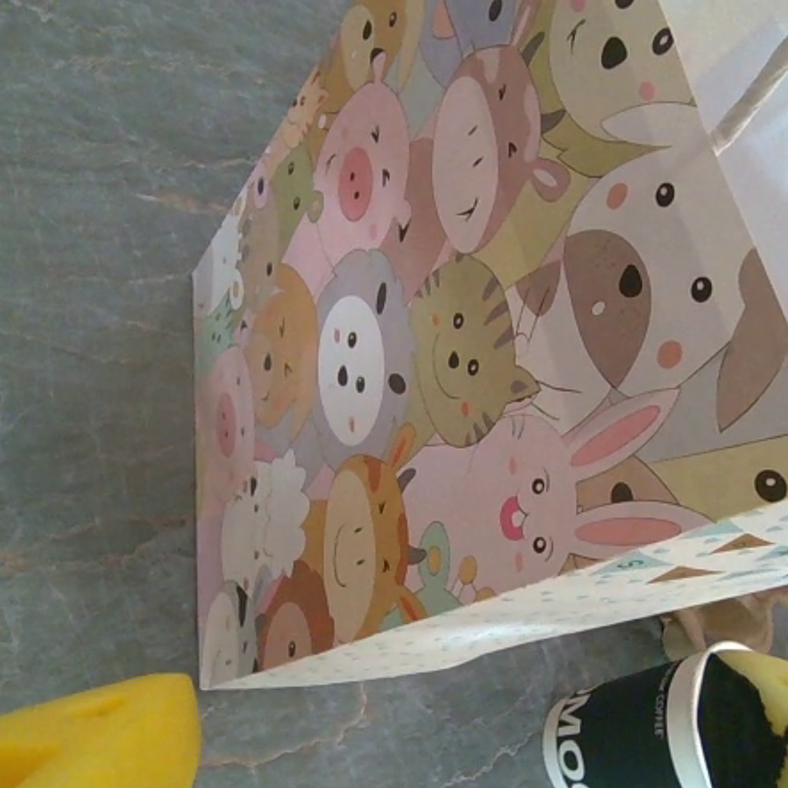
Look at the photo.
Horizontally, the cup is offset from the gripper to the right.
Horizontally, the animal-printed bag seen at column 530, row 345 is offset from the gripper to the right.
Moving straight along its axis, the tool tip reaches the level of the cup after 17.0 cm.
